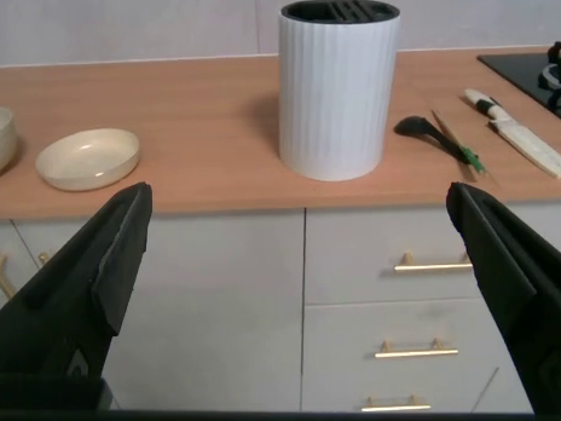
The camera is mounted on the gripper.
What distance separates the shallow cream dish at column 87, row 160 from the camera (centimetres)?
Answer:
The depth is 49.4 centimetres.
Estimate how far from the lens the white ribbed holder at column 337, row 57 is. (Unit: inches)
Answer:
That's 14.1 inches.
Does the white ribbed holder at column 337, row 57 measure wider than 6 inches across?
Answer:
No
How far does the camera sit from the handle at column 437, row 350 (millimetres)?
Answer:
About 613 millimetres from the camera.
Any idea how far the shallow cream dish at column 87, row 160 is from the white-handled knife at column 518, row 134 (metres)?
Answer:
I get 0.542 metres.
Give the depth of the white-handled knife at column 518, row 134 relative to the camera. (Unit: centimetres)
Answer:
The camera is 49.3 centimetres from the white-handled knife at column 518, row 134.
